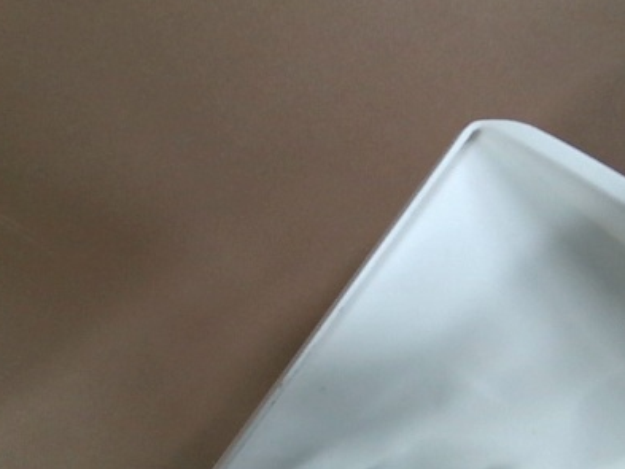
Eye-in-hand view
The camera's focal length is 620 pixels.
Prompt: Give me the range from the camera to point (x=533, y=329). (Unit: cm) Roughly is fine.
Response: The distance from the camera to point (x=533, y=329) is 16 cm.

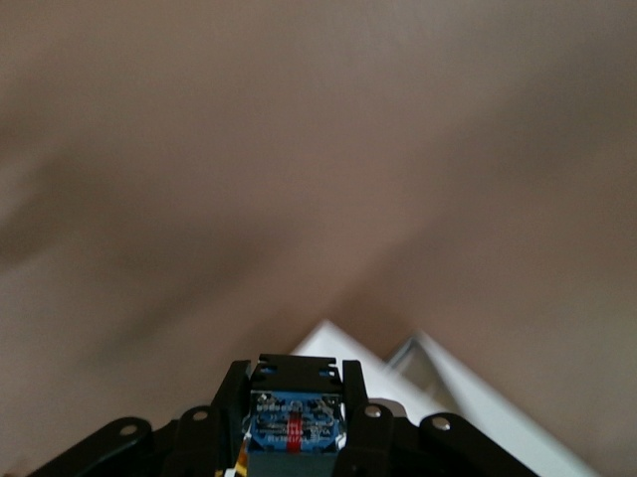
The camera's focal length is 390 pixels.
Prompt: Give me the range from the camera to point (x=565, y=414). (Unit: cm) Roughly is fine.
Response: The distance from the camera to point (x=565, y=414) is 50 cm.

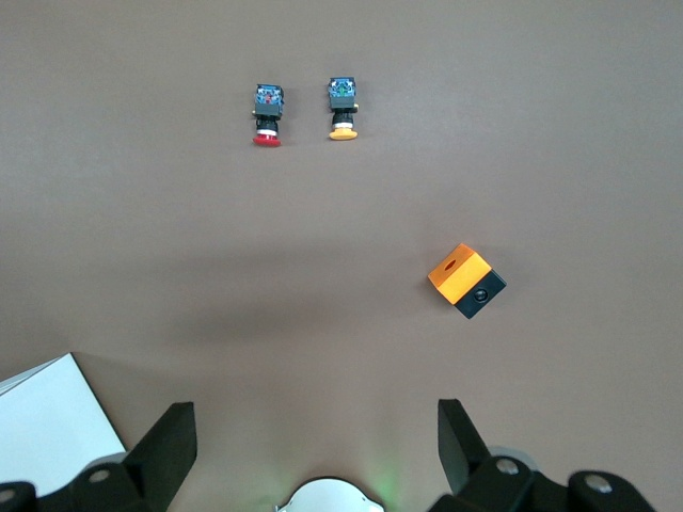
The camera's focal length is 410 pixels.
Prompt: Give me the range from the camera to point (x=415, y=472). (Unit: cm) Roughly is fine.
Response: The distance from the camera to point (x=415, y=472) is 70 cm.

